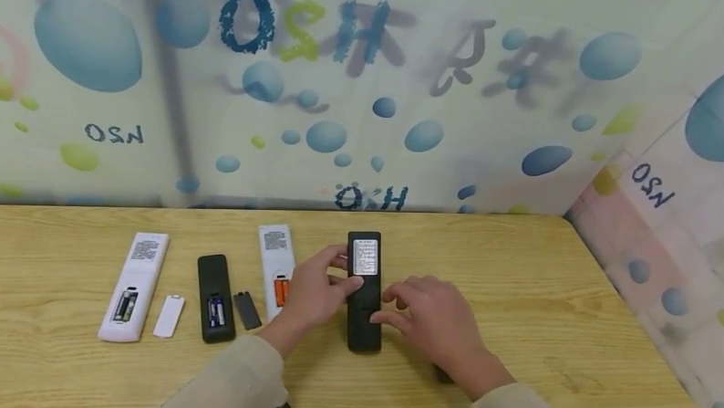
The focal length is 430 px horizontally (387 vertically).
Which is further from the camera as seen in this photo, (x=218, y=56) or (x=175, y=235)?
(x=175, y=235)

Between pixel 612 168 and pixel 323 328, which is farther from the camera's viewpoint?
pixel 612 168

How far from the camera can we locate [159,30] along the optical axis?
0.455 metres

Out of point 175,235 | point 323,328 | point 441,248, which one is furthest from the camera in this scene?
point 441,248

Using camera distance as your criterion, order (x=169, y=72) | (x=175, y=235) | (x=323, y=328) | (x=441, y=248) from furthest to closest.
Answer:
(x=441, y=248) → (x=175, y=235) → (x=323, y=328) → (x=169, y=72)

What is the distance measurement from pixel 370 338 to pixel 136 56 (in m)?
0.475

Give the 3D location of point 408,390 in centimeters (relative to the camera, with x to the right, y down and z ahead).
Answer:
(5.5, 24.9, 53.6)

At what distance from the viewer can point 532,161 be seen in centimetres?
67.8

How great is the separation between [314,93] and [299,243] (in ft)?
0.807

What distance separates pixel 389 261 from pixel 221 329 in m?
0.279

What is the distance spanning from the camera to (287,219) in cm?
69.6

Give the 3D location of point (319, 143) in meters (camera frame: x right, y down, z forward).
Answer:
(-0.063, -0.100, 0.642)

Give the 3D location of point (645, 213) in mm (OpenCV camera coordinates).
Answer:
(392, 15, 679)

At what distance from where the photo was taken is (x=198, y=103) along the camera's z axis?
55.1cm

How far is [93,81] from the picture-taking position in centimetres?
48.8

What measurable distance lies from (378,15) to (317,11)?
7.1cm

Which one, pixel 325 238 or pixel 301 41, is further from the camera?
pixel 325 238

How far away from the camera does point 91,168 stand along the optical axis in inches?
23.31

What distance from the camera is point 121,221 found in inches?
24.59

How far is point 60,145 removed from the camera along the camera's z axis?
55.6 centimetres

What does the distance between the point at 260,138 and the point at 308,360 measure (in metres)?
0.345

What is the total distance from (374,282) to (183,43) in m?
0.397

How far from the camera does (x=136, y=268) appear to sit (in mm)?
552
